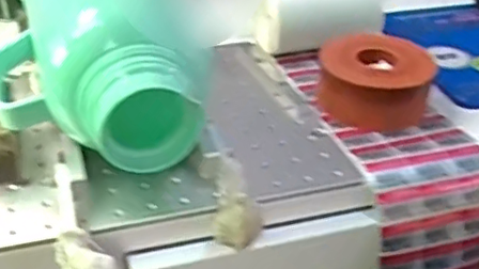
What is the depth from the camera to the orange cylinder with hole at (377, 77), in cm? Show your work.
Edges: (317, 80), (433, 80)
True size parallel to the image plane: about 10.7 cm
Apparent size = 433 - 317 = 116 px
Focal length: about 650 px
Distance = focal length * true size / apparent size = 650 * 10.7 / 116 = 60.0 cm
